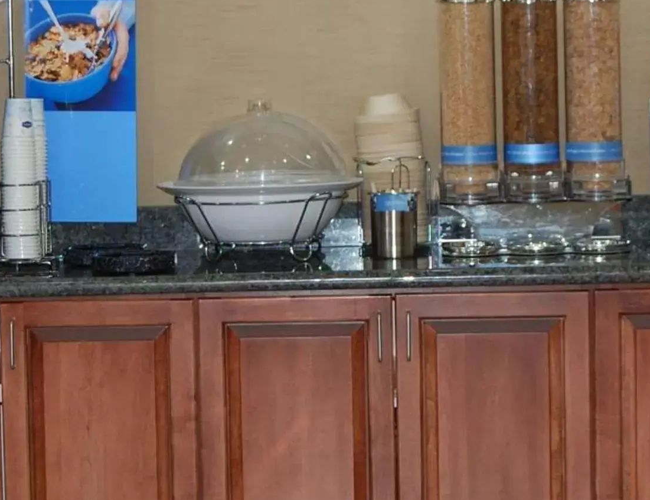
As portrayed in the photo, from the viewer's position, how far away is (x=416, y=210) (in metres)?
3.63

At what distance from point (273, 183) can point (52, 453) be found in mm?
740

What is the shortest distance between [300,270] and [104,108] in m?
0.70

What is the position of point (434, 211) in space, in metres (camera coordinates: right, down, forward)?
(0.25, -0.09, 3.84)

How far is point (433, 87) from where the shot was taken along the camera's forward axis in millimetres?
3871

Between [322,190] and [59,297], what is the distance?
2.00 feet

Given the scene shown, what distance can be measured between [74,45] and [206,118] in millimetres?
346

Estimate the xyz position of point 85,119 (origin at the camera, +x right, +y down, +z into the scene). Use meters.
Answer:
(-0.55, -0.30, 3.85)

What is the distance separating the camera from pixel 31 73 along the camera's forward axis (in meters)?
3.85

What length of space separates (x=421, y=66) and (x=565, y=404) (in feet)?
3.03

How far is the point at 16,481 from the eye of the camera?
3446 millimetres

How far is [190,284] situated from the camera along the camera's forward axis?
339 centimetres

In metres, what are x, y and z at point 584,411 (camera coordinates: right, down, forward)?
(0.53, 0.33, 3.38)

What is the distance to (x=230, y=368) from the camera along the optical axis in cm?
342

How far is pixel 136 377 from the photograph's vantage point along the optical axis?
11.3 feet

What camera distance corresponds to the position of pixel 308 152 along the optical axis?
12.1 feet

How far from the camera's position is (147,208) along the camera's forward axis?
153 inches

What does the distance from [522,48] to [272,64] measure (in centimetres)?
60
